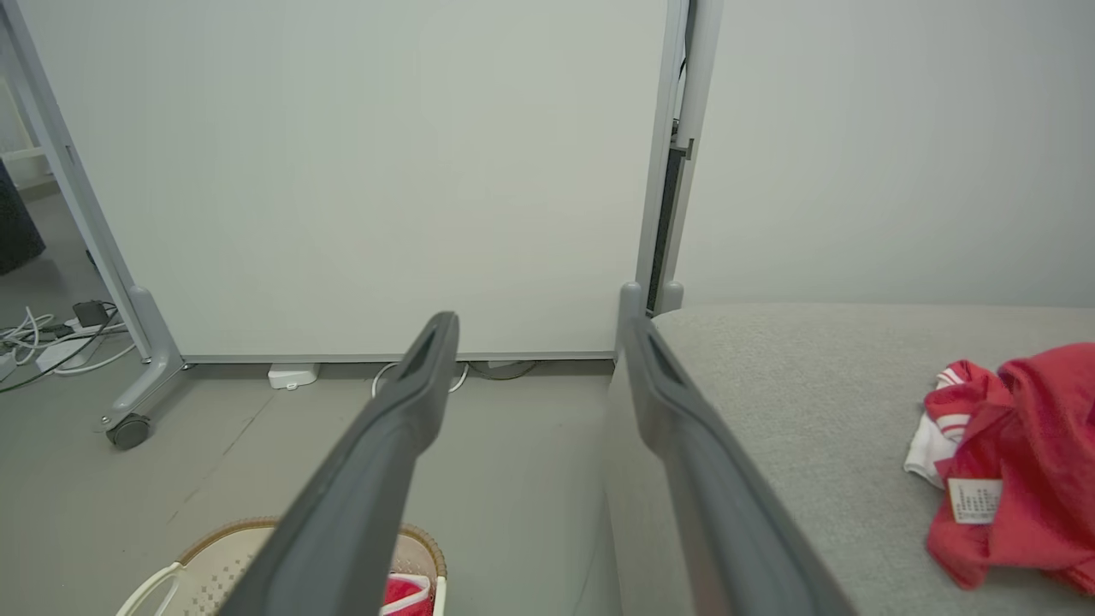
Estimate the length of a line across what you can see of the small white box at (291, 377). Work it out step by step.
Real span ≈ 9.7 cm
Edges: (268, 377), (316, 377)
Span in pixels = 316 - 268 = 48 px
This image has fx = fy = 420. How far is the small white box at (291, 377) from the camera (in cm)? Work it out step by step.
Distance = focal length * real span / span in pixels = 420 * 9.7 / 48 = 84.9 cm
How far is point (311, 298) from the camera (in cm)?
78.9
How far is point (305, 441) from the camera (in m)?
0.753
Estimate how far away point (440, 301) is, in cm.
79.7
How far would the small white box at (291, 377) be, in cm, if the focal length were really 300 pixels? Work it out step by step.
Distance = focal length * real span / span in pixels = 300 * 9.7 / 48 = 60.6 cm
